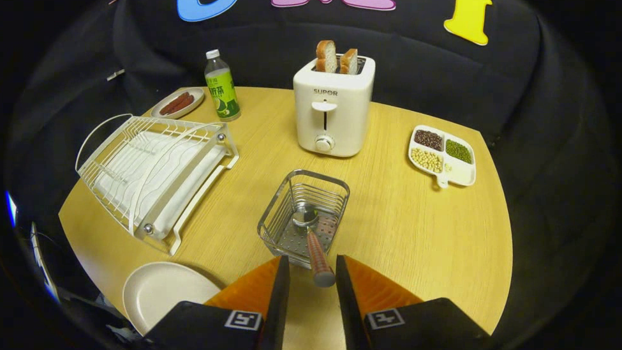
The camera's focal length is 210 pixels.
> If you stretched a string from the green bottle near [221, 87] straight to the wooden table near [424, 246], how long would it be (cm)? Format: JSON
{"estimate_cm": 51.3}
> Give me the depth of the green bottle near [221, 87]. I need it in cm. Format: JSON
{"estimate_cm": 39.6}
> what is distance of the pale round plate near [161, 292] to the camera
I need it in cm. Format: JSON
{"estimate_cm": 19.4}
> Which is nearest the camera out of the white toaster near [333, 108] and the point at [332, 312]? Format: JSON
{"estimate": "point at [332, 312]"}
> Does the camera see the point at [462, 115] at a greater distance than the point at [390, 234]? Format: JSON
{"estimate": true}
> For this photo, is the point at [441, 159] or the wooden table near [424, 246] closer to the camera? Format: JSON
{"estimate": "wooden table near [424, 246]"}
